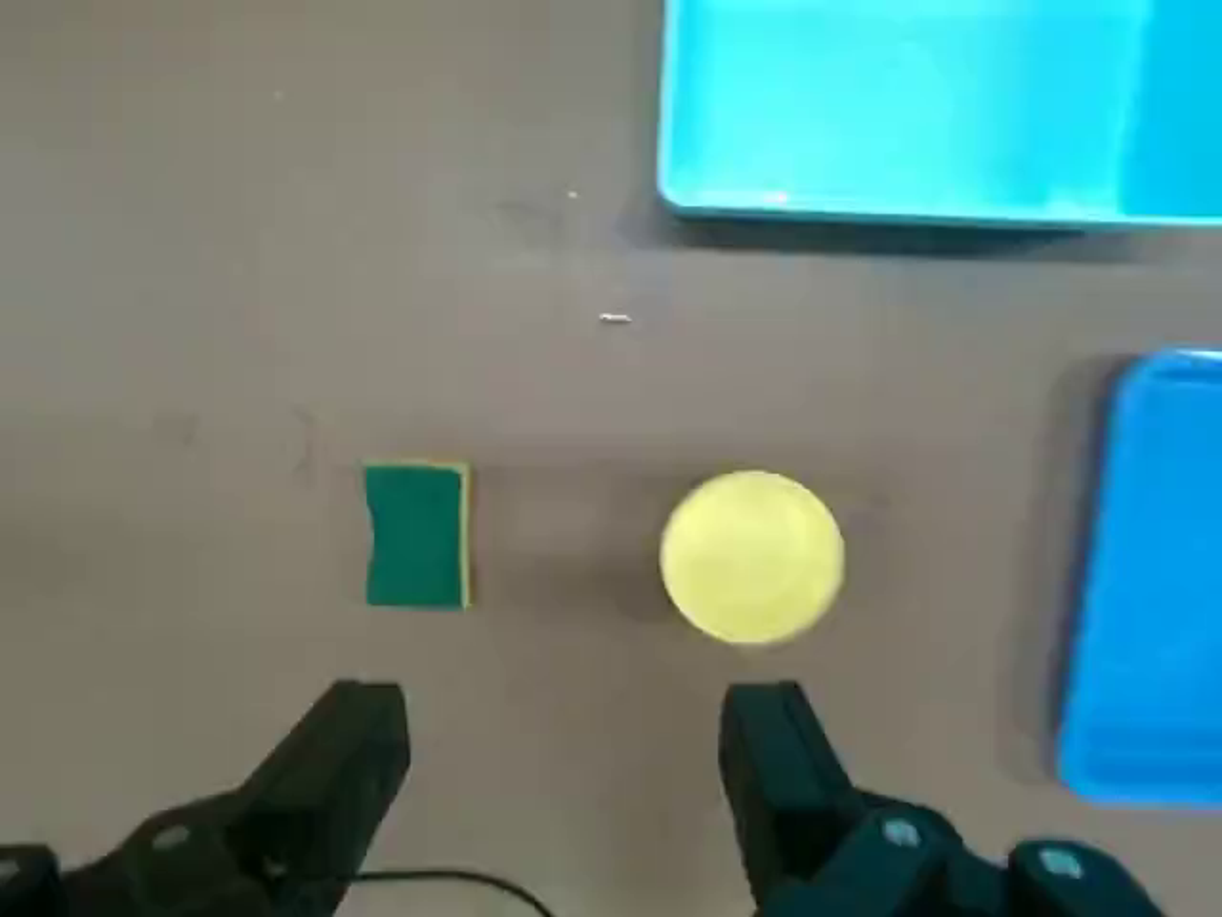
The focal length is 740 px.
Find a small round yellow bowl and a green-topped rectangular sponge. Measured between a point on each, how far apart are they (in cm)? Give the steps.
Small round yellow bowl: pixel (753, 545), depth ≈ 50.6 cm
Green-topped rectangular sponge: pixel (417, 501), depth ≈ 51.5 cm
Difference in the image plane ≈ 23.4 cm
Depth difference = 51.5 − 50.6 = 0.9 cm
Total distance = √(difference in the image plane² + depth difference²) = √(23.4² + 0.9²) = 23.4 cm
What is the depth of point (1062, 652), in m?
0.552
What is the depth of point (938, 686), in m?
0.557
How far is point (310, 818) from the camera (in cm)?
9.6
